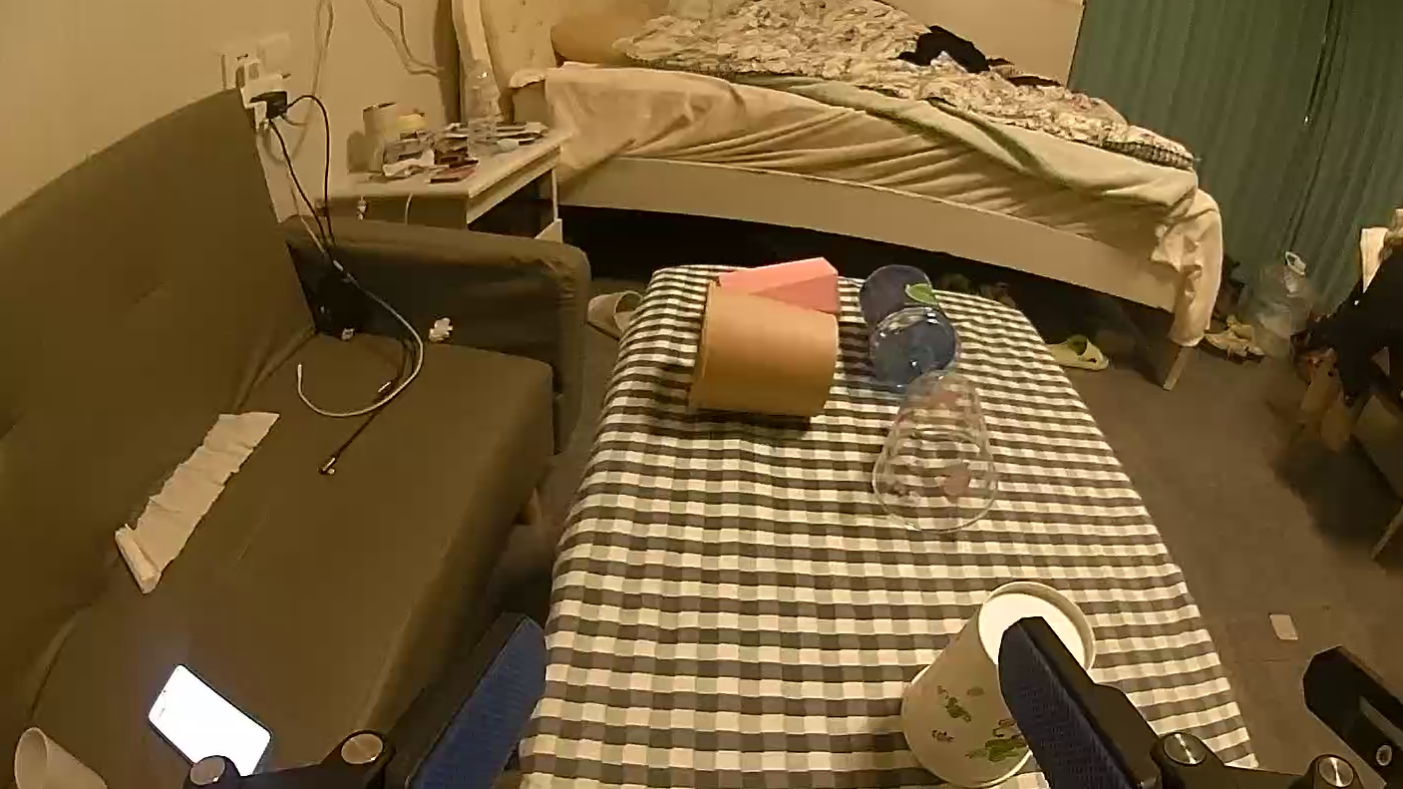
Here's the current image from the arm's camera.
* **measured distance the brown cardboard tube at pixel (769,358) to the pink box at pixel (807,281):** 0.131 m
* **the brown cardboard tube_width:** 0.087 m
* **nearer of the brown cardboard tube and the pink box:** the brown cardboard tube
